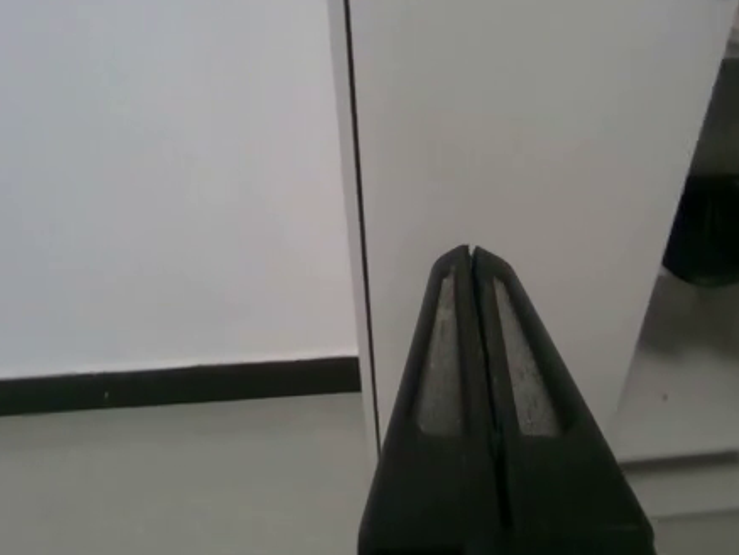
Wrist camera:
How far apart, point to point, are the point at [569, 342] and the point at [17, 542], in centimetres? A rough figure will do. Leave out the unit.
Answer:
68
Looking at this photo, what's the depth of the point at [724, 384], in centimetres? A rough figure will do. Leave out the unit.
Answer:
62
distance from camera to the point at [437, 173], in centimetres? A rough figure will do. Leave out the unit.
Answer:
35
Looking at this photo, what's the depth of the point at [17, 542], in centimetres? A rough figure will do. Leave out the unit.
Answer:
69
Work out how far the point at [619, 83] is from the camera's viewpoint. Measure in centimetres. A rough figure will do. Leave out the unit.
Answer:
33
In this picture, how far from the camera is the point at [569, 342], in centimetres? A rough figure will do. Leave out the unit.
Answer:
44
